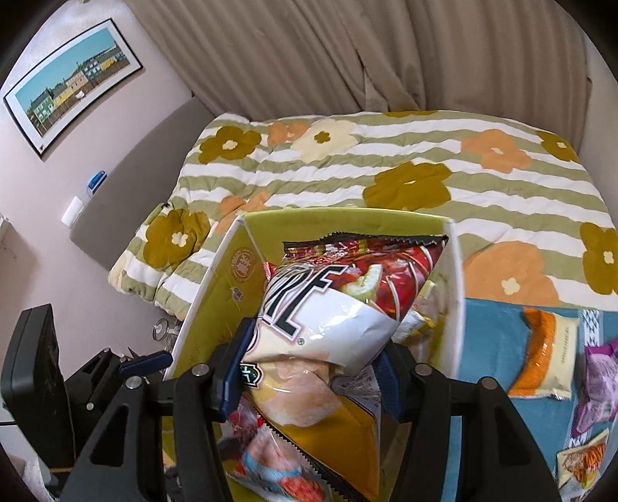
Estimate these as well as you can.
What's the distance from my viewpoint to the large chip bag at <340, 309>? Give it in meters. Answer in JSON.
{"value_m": 0.081}

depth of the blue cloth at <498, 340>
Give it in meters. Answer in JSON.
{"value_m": 0.213}

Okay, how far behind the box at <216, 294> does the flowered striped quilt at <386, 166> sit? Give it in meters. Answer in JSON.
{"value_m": 0.441}

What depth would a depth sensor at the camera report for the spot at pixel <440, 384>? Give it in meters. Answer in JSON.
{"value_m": 0.063}

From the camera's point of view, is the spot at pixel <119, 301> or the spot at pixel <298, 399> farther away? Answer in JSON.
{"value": "spot at pixel <119, 301>"}

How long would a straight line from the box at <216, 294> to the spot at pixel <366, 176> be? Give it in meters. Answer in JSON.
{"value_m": 0.612}

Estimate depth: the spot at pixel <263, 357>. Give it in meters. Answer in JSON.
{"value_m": 0.082}

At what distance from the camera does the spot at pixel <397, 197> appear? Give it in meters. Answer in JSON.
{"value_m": 0.605}

